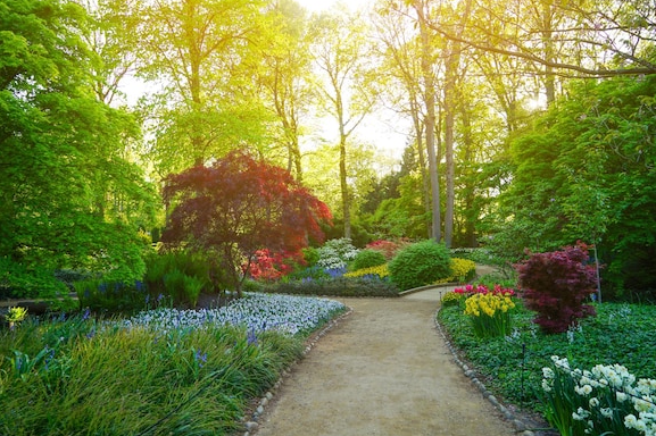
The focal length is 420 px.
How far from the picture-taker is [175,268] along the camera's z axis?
28.5 ft

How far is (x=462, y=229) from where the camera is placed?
29.1m

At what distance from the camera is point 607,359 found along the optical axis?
4456mm

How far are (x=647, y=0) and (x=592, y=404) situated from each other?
302 centimetres

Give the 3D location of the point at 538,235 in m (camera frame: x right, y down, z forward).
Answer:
(5.27, 0.44, 10.36)

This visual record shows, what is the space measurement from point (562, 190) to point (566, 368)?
9.19m

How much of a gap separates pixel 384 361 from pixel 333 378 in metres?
1.01

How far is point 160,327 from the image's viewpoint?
5.70 metres

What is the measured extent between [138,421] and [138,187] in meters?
4.50

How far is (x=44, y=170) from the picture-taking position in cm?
563

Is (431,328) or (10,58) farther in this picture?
(431,328)

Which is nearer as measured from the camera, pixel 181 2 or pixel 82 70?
pixel 82 70

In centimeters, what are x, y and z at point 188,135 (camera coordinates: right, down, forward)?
(-461, -272, 1374)

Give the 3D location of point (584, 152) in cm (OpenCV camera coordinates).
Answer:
(673, -171, 1083)

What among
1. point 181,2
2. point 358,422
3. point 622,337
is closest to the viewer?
point 358,422

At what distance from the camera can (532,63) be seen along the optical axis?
3.58m

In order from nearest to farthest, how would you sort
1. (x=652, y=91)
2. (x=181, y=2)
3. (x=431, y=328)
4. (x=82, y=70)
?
(x=82, y=70) < (x=431, y=328) < (x=652, y=91) < (x=181, y=2)

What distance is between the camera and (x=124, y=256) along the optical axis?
21.5 feet

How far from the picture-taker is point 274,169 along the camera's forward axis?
8.97 meters

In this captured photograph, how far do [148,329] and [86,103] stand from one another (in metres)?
3.30

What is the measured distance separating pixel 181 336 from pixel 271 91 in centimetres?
2091

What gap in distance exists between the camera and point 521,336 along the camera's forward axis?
5915mm

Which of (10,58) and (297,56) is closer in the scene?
(10,58)
